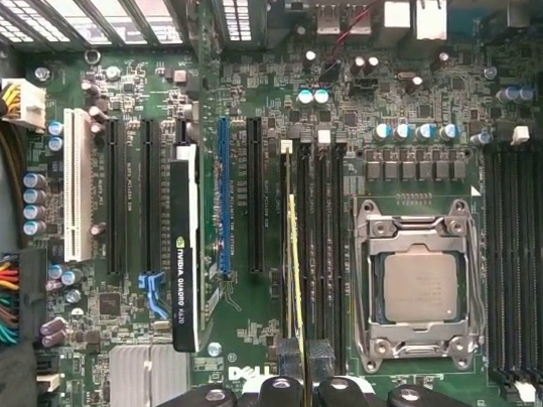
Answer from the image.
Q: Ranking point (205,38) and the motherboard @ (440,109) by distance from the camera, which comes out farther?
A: motherboard @ (440,109)
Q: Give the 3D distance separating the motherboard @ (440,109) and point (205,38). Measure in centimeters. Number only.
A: 15.0
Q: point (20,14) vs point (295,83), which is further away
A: point (295,83)
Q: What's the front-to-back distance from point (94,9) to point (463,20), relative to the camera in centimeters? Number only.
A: 4.1
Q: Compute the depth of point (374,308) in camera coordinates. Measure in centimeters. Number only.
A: 23.5
